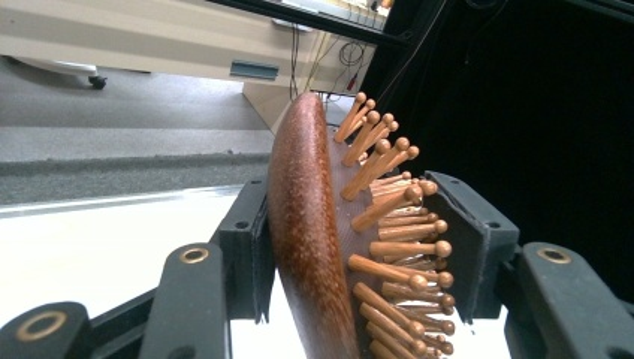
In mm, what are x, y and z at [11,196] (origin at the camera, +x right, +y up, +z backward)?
(-913, -51, -960)

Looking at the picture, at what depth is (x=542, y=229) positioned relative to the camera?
112.1 cm

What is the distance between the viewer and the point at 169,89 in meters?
1.754

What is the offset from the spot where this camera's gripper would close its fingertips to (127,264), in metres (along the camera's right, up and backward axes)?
(-0.169, -0.063, -0.157)

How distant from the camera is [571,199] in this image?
1.042 meters

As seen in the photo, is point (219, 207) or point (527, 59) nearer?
point (219, 207)

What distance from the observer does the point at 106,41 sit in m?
1.050

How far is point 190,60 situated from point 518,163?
1266 millimetres

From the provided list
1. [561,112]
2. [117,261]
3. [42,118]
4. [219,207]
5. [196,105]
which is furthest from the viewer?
[196,105]

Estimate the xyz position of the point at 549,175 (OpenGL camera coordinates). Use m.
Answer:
(0.783, 0.013, -1.088)

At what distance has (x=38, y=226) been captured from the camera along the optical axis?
0.279m

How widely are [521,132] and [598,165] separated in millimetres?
249

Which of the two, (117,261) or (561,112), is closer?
(117,261)

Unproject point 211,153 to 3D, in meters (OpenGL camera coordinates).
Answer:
(-0.474, 0.118, -1.449)

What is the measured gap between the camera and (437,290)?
8.5 cm

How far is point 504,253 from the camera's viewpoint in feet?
0.256

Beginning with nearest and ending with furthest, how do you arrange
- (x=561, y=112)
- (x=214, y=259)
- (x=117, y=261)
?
(x=214, y=259) → (x=117, y=261) → (x=561, y=112)

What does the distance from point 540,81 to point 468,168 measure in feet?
1.283

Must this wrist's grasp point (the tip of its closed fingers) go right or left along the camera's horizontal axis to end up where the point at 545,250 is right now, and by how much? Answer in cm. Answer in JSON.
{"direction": "right", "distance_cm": 4.1}

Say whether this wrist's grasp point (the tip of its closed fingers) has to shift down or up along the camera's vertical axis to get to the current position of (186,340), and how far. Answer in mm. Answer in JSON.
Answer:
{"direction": "down", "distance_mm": 18}

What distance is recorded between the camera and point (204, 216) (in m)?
0.349

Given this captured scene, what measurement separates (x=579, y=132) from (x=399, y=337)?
123.6cm

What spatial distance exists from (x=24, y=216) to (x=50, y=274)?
7.8cm

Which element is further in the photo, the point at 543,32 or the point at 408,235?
the point at 543,32

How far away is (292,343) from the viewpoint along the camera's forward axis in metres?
0.259

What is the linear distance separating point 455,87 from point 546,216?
1.947 feet

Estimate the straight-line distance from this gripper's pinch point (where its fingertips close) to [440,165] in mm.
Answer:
1408
